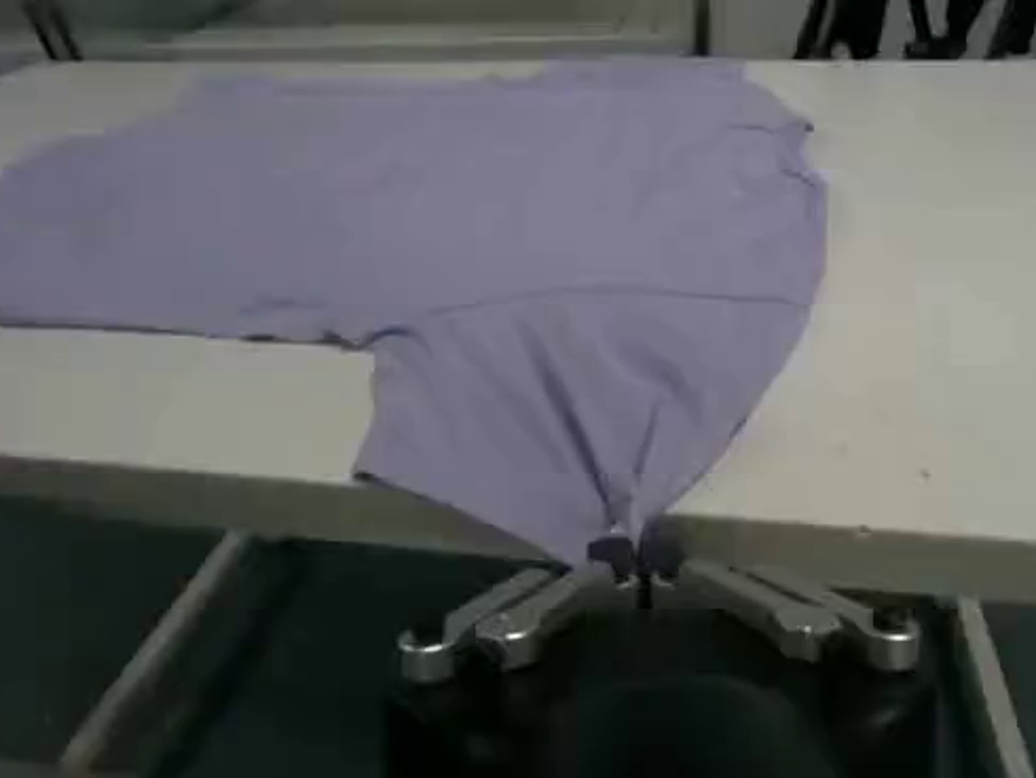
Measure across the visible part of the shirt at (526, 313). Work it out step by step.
Physical size ≈ 38.4 cm
Opposite edges: (37, 327), (810, 305)
Size in the image = √((810 − 37)² + (327 − 305)²) = 773 px
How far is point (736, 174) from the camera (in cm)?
45.0
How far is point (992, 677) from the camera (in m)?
0.912
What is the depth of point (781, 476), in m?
0.247
